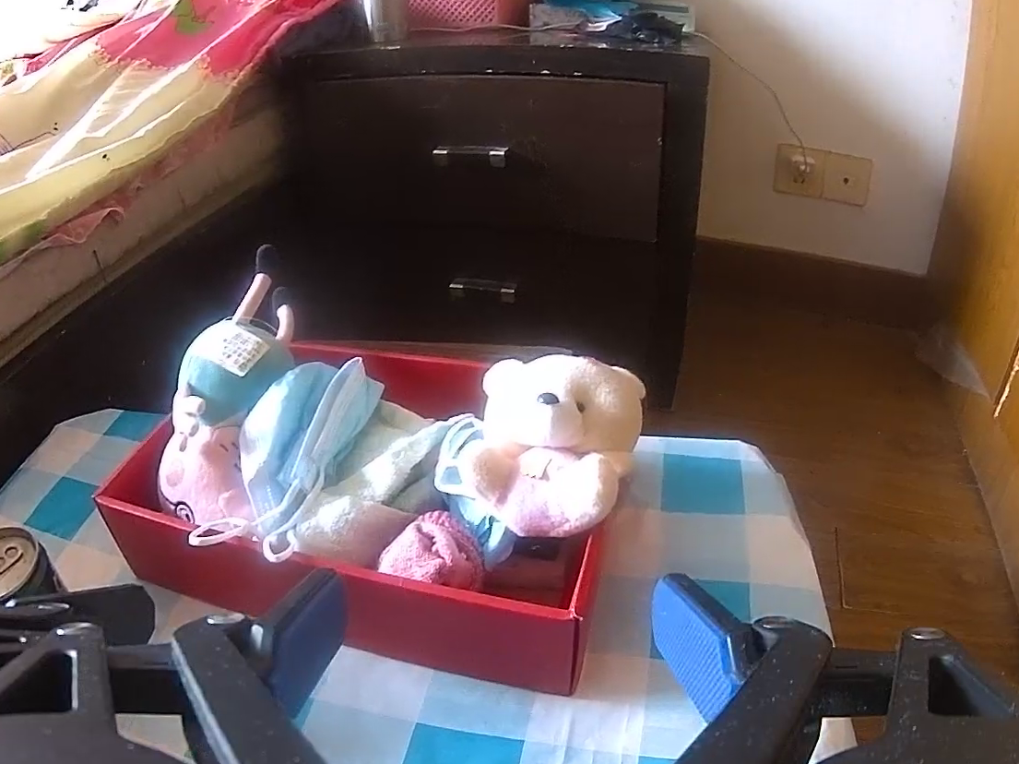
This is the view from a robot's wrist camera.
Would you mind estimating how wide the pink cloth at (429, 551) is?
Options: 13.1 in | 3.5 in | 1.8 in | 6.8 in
1.8 in
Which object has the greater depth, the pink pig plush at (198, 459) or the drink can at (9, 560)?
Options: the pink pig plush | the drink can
the pink pig plush
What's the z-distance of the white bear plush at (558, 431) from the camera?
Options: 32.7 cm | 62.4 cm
32.7 cm
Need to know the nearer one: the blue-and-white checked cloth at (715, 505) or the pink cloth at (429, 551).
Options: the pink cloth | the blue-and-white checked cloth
the pink cloth
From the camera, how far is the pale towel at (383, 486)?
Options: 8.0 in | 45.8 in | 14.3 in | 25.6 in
14.3 in
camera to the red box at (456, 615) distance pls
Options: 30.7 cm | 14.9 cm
30.7 cm
